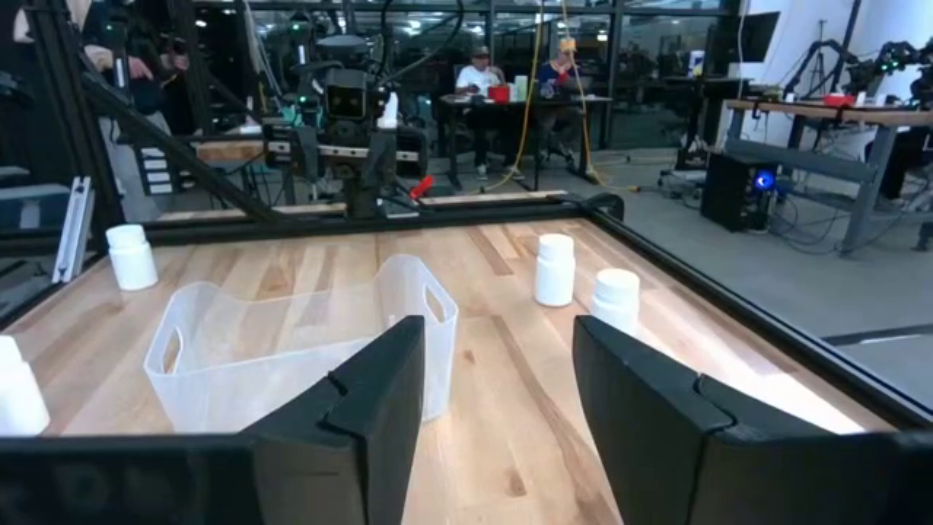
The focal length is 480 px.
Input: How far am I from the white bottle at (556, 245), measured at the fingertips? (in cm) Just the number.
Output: 39.6
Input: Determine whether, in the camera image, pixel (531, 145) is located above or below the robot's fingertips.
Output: above
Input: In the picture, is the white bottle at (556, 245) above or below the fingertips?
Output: above
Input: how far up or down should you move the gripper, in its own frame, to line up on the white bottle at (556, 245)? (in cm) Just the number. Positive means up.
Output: -10.1
